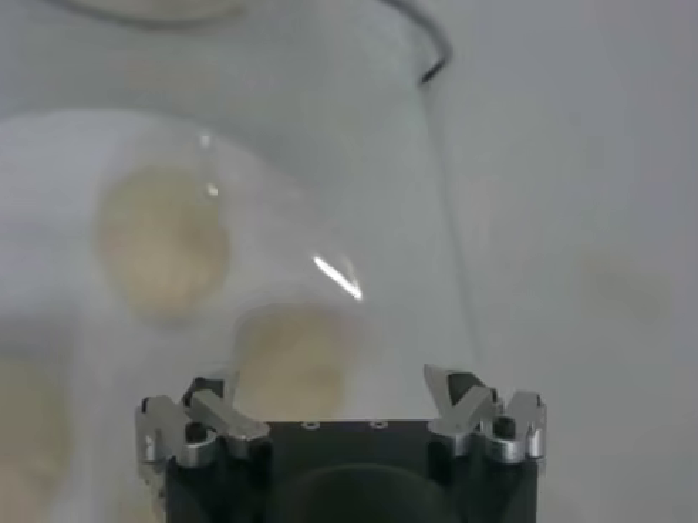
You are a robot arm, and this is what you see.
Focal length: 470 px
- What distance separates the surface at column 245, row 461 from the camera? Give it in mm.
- roughly 142 millimeters
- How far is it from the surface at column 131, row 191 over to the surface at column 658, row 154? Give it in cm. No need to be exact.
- roughly 38 centimeters
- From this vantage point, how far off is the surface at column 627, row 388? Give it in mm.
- roughly 385 millimeters
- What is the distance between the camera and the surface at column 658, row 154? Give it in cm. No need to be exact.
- roughly 37 centimeters
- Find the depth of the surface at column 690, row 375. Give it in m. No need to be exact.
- roughly 0.36 meters
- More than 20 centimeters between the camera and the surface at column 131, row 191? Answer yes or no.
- yes
